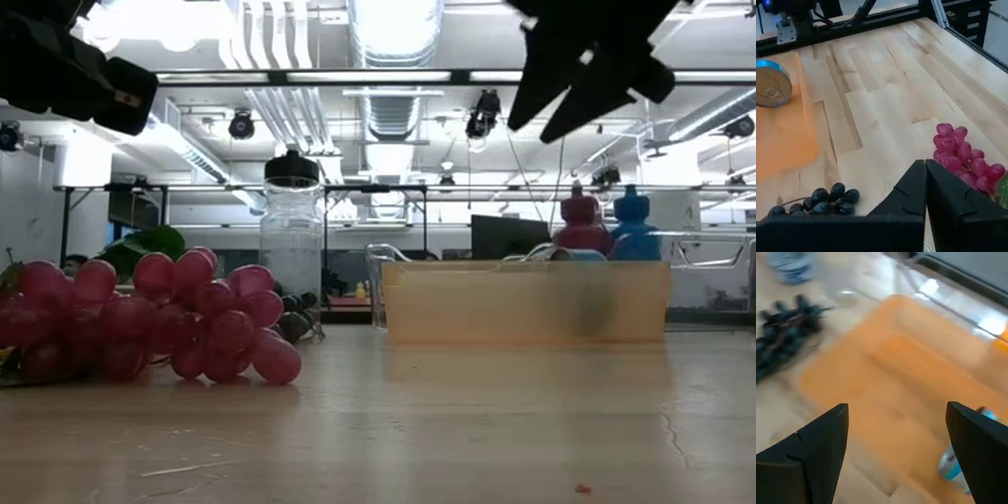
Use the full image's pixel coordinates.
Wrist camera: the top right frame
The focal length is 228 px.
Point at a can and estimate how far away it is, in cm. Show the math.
Location: (766, 83)
Endpoints: (765, 59), (765, 107)
Apparent size = 107 − 59 = 48 px
Actual size ≈ 9.0 cm
Depth = focal length × actual size ÷ apparent size = 228 × 9.0 ÷ 48 = 42.8 cm
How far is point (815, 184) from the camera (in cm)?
31.2
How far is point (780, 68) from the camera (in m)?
0.42
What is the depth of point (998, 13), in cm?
289.1
